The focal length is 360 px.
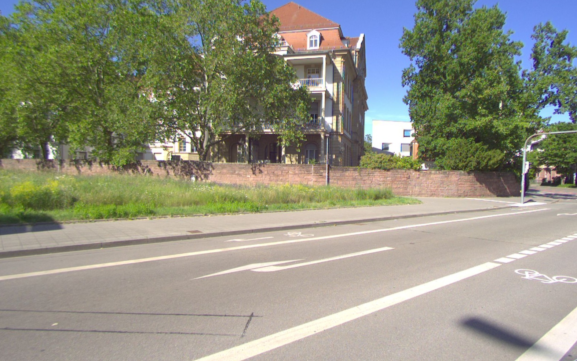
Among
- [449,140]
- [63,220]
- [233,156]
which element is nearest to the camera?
[63,220]

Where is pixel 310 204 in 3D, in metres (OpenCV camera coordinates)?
(1.01, 1.05, 16.75)

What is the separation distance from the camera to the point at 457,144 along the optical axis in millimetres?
32624

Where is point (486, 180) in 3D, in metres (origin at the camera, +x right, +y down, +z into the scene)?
(18.11, -0.03, 33.08)

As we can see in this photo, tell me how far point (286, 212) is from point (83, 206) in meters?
7.14

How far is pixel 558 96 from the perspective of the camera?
31.3m

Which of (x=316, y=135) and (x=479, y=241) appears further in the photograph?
(x=316, y=135)

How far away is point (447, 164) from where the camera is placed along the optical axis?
127 feet

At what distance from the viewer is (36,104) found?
118 feet

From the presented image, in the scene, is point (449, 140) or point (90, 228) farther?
point (449, 140)

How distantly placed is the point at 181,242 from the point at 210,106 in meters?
20.0

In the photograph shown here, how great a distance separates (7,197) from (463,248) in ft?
41.0

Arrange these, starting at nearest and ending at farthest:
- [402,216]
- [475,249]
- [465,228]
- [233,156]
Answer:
[475,249]
[465,228]
[402,216]
[233,156]

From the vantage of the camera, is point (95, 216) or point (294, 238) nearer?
point (294, 238)

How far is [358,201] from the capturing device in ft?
62.0

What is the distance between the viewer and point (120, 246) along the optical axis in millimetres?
8143

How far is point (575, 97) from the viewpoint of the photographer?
29.4 metres

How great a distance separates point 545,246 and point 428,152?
189 ft

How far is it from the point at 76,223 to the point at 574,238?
45.1ft

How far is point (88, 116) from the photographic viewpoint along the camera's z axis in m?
33.0

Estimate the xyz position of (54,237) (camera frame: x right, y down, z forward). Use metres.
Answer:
(-5.30, 1.24, 8.29)

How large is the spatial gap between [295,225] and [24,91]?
3344 centimetres

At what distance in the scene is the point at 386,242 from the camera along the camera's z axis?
355 inches
